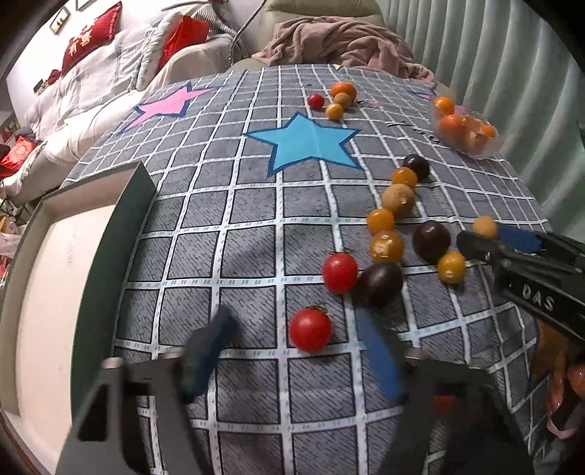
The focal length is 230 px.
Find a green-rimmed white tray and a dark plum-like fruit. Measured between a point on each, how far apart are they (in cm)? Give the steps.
Green-rimmed white tray: at (121, 238), depth ≈ 12.4 cm
Dark plum-like fruit: at (382, 283), depth ≈ 11.1 cm
Offset in the image plane ≈ 17.1 cm
Depth offset = 12.4 - 11.1 = 1.3 cm
Total distance = √(offset in the image plane² + depth offset²) = √(17.1² + 1.3²) = 17.1 cm
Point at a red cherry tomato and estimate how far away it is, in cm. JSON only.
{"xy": [311, 329], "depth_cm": 10.1}
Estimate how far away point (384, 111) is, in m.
0.27
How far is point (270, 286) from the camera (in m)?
0.13
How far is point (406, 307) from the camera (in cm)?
12.3
